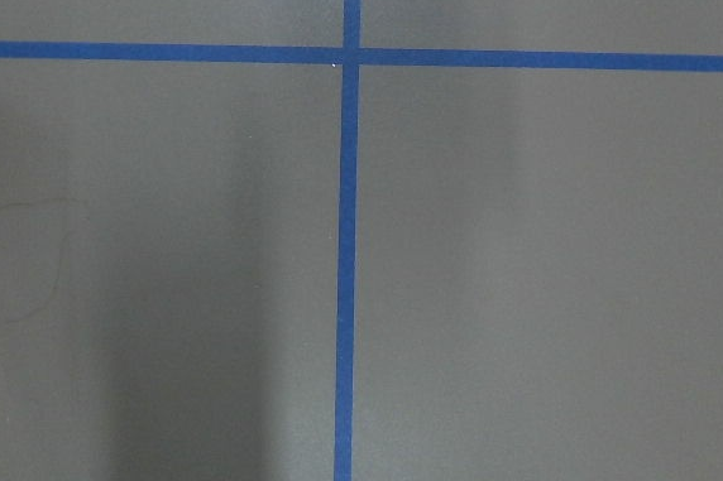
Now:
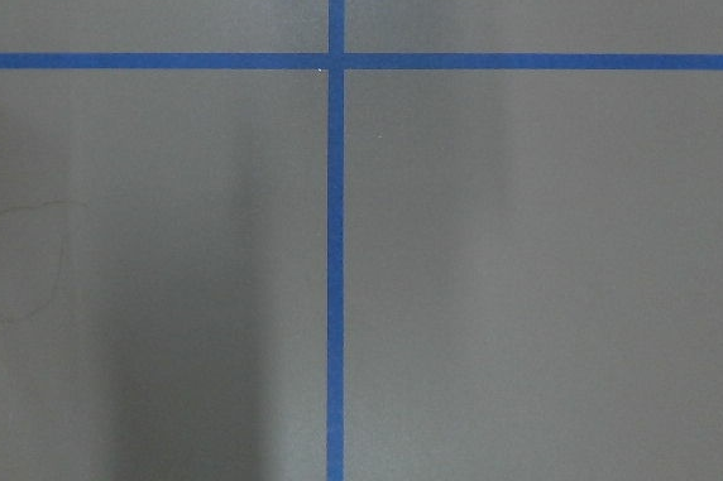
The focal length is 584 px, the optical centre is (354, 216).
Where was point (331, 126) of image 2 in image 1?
[344, 125]
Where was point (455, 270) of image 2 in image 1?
[471, 278]
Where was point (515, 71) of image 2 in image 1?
[538, 70]
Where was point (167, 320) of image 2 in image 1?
[170, 323]
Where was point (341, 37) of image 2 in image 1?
[357, 31]
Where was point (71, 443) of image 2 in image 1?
[70, 449]
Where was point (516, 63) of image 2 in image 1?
[539, 62]
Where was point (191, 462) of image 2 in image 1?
[193, 471]
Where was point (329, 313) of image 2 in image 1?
[338, 320]
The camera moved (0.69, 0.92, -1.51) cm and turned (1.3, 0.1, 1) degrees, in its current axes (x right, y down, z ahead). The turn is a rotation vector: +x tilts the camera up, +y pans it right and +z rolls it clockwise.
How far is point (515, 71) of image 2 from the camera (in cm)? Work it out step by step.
Match in image 1: (538, 70)
Lens distortion: small
Without the rotation = (538, 70) rotated by (-1.3, -0.1, -1) degrees = (533, 81)
Disparity in x = 533 - 515 = 18 px
Pixels from centre = 533 - 354 = 179 px
Depth = (focal length * move right - pixels from centre * move ahead) / disparity = (584 * 0.69 - 179 * (-1.51)) / 18 = (402.96 - (-270.29)) / 18 = 673.25 / 18 = 37.4 cm
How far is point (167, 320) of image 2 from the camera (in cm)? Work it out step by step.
Match in image 1: (170, 323)
Lens distortion: small
Without the rotation = (170, 323) rotated by (-1.3, -0.1, -1) degrees = (170, 340)
Disparity in y = 340 - 320 = 20 px
Pixels from centre = 340 - 216 = 124 px
Depth = (focal length * move down - pixels from centre * move ahead) / disparity = (584 * 0.92 - 124 * (-1.51)) / 20 = (537.28 - (-187.24)) / 20 = 724.52 / 20 = 36.2 cm
